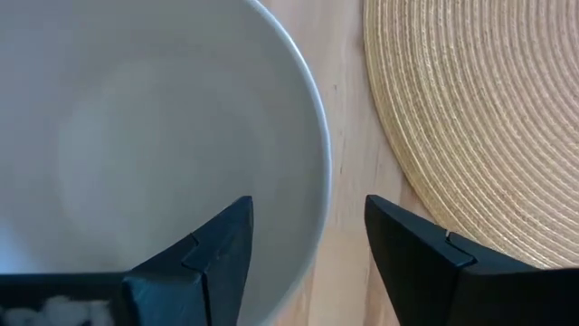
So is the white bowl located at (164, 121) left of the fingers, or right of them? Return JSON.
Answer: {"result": "left"}
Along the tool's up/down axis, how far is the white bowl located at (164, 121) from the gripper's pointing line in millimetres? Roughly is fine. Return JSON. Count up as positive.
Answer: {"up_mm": 17}
